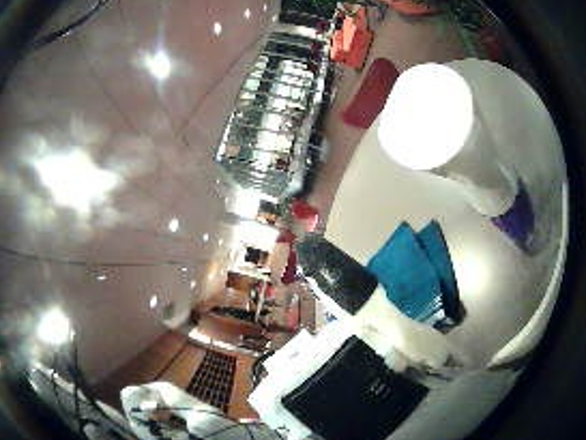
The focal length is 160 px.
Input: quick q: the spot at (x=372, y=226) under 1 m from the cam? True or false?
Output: true
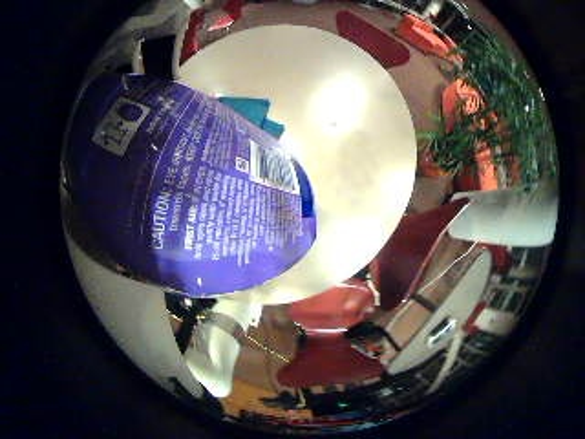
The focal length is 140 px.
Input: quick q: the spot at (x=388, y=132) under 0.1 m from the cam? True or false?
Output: false
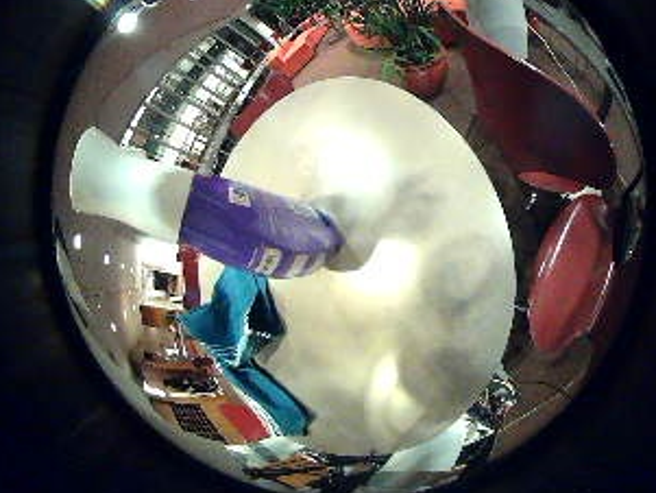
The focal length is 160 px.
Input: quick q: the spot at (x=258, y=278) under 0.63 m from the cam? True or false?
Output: true
